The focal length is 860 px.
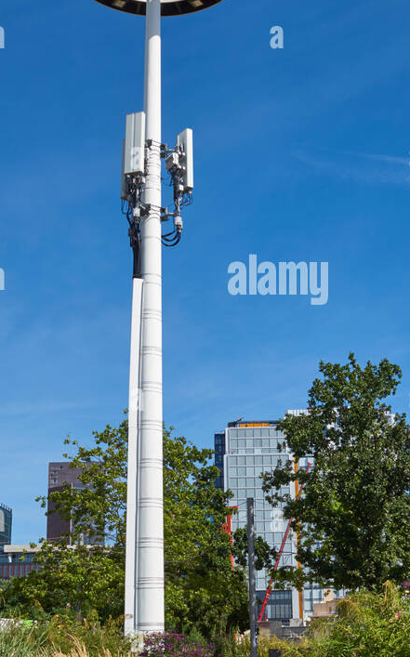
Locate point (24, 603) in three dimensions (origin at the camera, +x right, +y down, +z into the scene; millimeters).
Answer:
(-5070, 7803, 25030)

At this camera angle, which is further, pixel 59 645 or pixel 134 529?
pixel 134 529

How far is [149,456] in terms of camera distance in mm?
17467

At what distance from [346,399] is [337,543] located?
423 cm

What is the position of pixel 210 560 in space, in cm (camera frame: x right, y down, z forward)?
(24, 876, 3268)

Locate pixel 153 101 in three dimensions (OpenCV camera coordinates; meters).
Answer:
(-1.12, -5.07, 19.45)

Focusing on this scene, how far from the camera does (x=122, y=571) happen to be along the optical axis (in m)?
25.1

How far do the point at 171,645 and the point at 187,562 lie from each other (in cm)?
1546

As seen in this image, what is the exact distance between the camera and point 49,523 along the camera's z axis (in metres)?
78.1

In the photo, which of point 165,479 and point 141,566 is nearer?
point 141,566

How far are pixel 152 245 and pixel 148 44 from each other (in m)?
5.07

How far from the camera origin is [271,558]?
89.4 ft

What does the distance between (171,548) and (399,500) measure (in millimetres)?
7707

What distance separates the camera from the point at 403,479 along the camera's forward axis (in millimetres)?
23967

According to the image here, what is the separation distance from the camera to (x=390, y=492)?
24.2m

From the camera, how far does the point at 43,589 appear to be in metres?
24.9

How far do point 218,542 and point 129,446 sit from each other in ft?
62.9

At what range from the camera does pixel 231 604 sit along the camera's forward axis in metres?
33.9

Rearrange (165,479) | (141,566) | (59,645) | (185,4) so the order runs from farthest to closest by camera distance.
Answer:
(165,479) > (185,4) > (141,566) > (59,645)

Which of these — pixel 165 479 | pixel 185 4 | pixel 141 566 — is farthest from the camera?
pixel 165 479

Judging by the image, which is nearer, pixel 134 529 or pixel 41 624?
pixel 41 624

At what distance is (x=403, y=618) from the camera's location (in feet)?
22.4

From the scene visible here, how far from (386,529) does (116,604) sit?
7741 millimetres
